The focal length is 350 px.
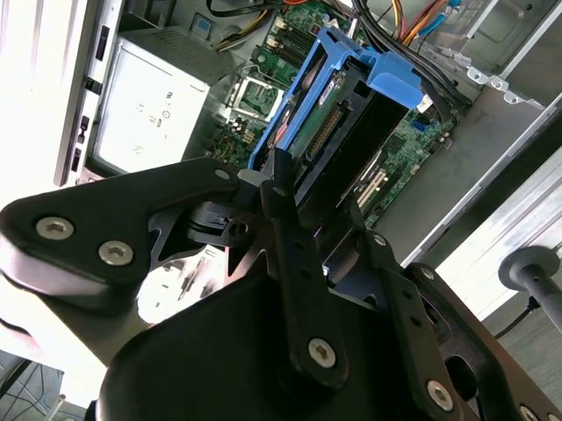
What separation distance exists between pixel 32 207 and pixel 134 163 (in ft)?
0.90

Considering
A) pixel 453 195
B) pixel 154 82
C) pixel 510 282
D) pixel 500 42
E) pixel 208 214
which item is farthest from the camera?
pixel 510 282

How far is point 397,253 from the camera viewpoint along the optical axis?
0.39 metres

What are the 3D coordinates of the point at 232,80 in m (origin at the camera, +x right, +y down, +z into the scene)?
(-0.052, -0.140, 0.377)

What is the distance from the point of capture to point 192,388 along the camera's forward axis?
0.06m

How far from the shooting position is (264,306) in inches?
3.07

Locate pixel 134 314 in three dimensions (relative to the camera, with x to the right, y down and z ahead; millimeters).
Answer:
(-30, 22, 71)

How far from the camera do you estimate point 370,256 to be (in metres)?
0.12

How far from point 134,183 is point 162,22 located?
0.747 ft

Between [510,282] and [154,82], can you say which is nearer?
[154,82]

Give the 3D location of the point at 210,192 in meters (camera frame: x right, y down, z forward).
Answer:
(-0.021, -0.005, 0.105)

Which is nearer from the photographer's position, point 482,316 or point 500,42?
point 500,42

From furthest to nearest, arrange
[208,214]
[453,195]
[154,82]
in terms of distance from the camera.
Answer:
[453,195] > [154,82] > [208,214]

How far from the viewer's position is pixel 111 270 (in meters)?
0.07

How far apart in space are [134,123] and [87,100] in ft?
0.13

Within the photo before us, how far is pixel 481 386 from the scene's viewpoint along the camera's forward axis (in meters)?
0.09

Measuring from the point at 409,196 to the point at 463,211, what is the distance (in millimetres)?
140

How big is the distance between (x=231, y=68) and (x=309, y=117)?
0.23 m

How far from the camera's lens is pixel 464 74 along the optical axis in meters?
0.39

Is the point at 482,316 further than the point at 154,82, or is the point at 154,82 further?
the point at 482,316

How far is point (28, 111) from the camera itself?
48.1cm

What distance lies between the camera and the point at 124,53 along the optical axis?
275 millimetres

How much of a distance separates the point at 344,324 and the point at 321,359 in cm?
2.2
